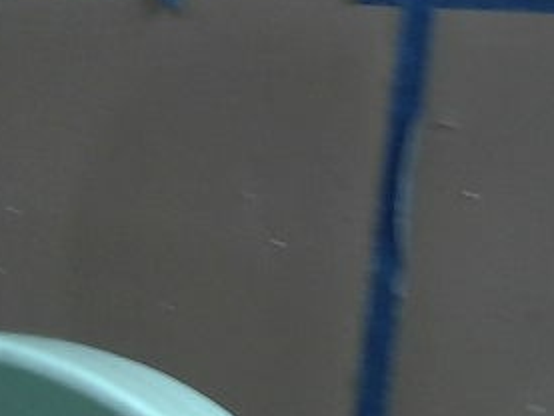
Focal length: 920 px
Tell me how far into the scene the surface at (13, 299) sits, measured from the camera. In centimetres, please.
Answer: 33.2
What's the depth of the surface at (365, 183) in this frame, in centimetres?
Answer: 27.4
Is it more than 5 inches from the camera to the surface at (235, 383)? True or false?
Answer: true
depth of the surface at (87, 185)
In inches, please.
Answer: 12.6
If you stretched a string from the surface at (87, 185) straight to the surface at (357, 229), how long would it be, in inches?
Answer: 3.9
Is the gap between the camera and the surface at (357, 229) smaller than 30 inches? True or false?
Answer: true
